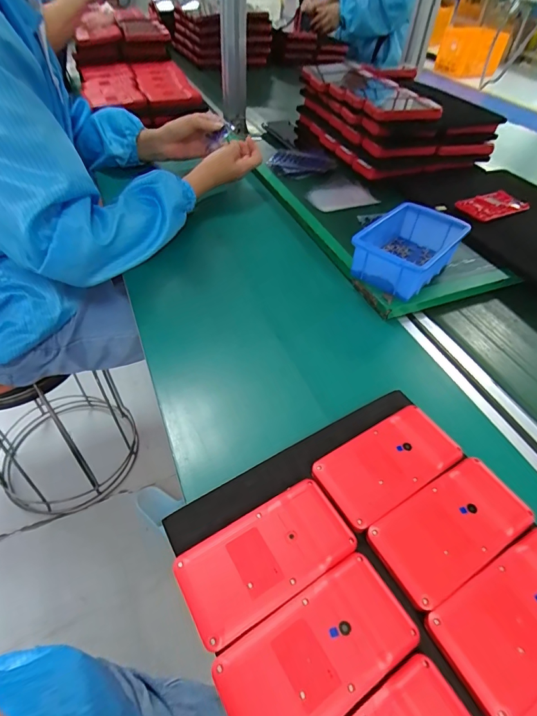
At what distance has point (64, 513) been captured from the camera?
1.03m

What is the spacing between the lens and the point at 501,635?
0.806 feet

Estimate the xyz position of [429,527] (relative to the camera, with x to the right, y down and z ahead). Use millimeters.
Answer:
(120, 126, 289)

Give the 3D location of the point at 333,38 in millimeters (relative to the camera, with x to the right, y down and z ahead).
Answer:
(273, -1336, 1617)

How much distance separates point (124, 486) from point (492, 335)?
999 millimetres

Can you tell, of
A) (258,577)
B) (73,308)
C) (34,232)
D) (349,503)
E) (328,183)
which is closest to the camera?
(258,577)

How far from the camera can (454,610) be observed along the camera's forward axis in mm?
255

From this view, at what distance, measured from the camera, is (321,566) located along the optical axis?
269mm

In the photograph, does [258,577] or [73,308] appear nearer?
[258,577]

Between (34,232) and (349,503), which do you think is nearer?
(349,503)

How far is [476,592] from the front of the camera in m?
0.26

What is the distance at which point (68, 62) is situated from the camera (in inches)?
45.28

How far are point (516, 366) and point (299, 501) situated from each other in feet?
1.06

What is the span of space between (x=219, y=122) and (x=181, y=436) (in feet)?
1.88

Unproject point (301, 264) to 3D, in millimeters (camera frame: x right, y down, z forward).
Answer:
(48, -137, 568)

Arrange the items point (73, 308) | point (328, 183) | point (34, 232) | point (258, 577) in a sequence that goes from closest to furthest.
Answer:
point (258, 577) < point (34, 232) < point (73, 308) < point (328, 183)

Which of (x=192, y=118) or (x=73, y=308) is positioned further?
(x=192, y=118)

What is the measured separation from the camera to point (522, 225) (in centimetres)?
61.4

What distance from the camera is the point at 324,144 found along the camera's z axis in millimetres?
795

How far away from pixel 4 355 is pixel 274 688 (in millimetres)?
587

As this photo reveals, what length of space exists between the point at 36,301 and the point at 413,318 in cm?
54.3

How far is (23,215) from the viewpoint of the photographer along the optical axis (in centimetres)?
41.3

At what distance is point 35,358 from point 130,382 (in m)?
0.52
